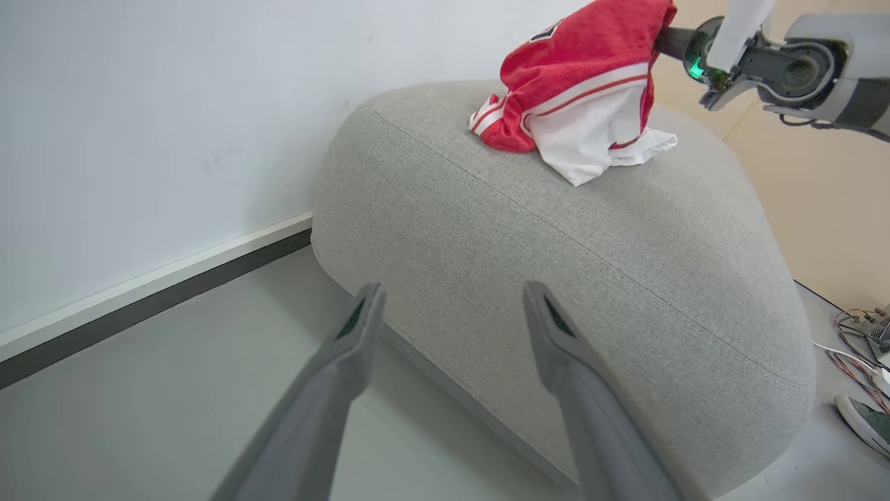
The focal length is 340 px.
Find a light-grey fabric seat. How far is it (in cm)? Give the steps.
Pixel: (570, 264)
Opposite edges: (379, 94), (791, 441)
Size in the image = sqrt((791 - 379)^2 + (441 - 94)^2) = 539 px
Physical size: about 50.5 cm
Depth = focal length * physical size / size in the image = 340 * 50.5 / 539 = 31.9 cm
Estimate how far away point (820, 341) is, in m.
0.970
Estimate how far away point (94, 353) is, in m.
0.398
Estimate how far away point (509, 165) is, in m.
0.330
